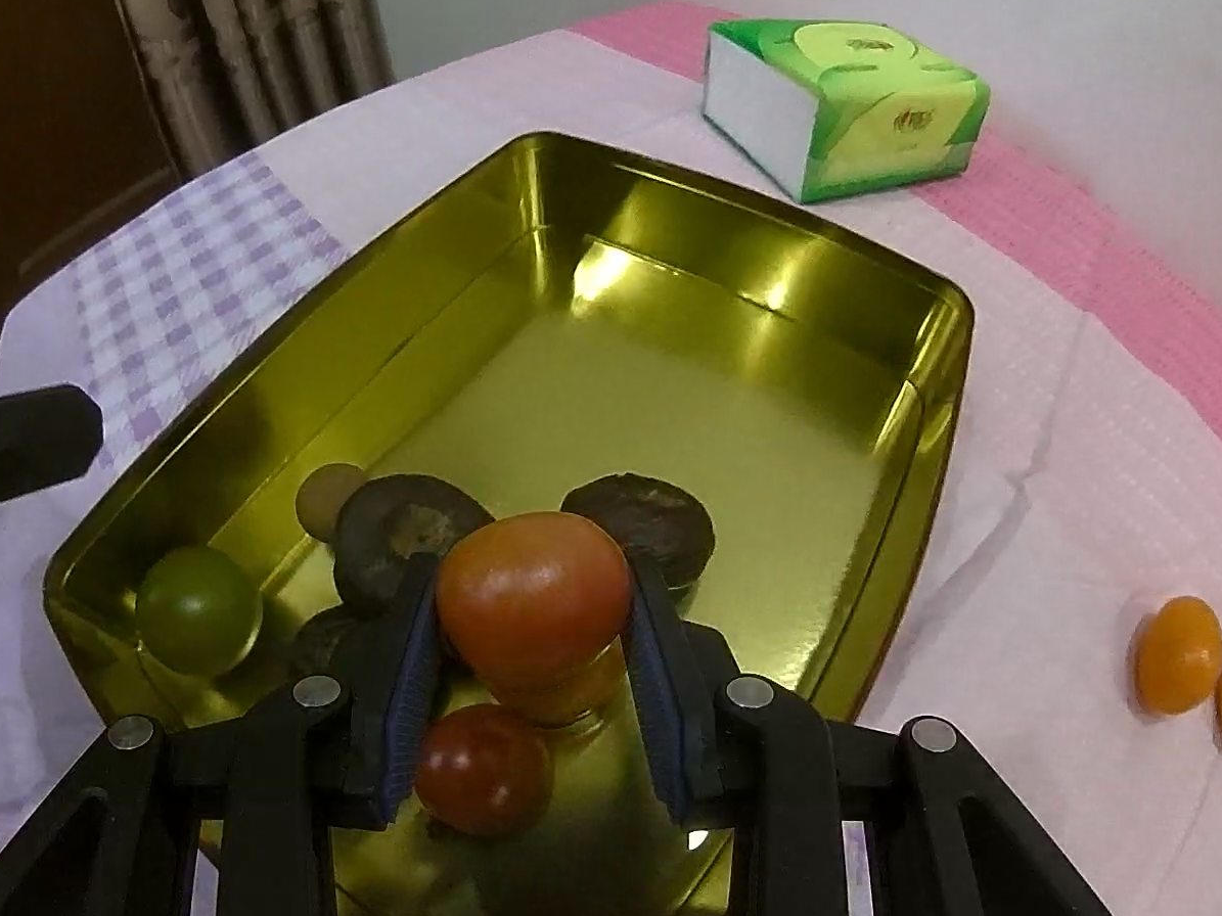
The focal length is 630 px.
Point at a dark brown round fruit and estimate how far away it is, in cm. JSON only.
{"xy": [660, 525], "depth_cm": 14.7}
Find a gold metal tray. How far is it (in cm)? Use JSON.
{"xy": [580, 313], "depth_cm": 22.8}
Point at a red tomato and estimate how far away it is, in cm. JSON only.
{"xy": [484, 779], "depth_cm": 11.6}
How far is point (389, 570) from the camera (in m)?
0.133
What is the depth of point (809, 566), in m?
0.163
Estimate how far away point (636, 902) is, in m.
0.115
